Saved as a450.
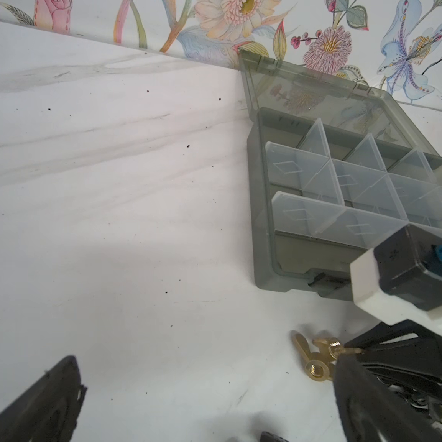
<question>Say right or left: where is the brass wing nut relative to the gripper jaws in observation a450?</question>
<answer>right</answer>
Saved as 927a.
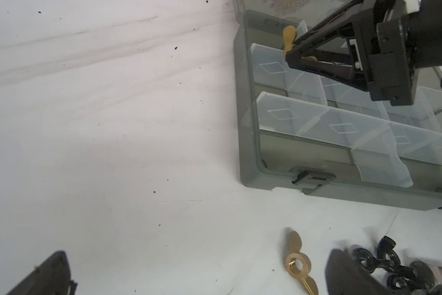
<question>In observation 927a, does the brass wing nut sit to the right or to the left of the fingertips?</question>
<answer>right</answer>
